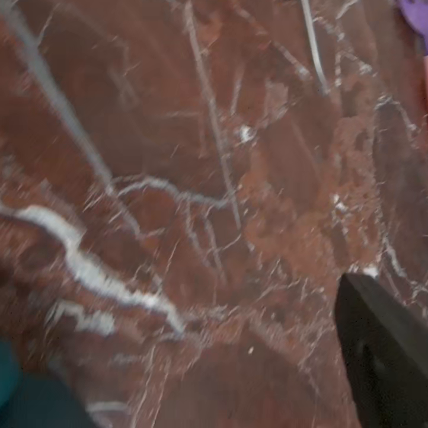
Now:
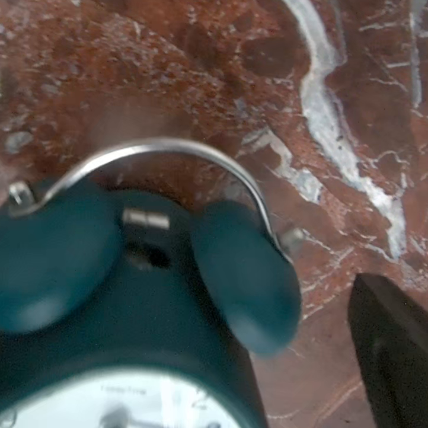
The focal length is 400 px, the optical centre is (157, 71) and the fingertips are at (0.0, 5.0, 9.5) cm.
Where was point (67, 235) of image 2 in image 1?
out of view
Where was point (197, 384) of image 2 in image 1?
out of view
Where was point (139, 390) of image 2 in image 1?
out of view
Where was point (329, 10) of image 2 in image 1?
[62, 208]
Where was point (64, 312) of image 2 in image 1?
out of view
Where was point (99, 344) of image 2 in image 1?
out of view
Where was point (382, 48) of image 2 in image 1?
[102, 212]
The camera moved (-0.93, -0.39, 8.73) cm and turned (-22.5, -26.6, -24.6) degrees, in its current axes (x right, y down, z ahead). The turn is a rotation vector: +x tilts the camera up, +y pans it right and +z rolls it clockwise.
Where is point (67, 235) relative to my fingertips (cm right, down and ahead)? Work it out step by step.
Match in image 1: out of view, so can't triangulate
Depth ≈ 9.1 cm
Right of the camera ≈ -2.1 cm
Down from the camera ≈ 3.5 cm
From the fingertips = (right, down, depth) − fingertips = (-2.1, 3.5, 9.1) − (0.0, 5.0, 9.5) = (-2.1, -1.5, -0.4) cm
Is that point where the fingertips would close? maybe
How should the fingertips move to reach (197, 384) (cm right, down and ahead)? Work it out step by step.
Match in image 1: out of view, so can't triangulate
Depth ≈ 7.8 cm
Right of the camera ≈ 0.8 cm
Down from the camera ≈ 5.7 cm
From the fingertips = (right, down, depth) − fingertips = (0.8, 5.7, 7.8) − (0.0, 5.0, 9.5) = (0.8, 0.7, -1.7) cm
Is that point where the fingertips would close? yes
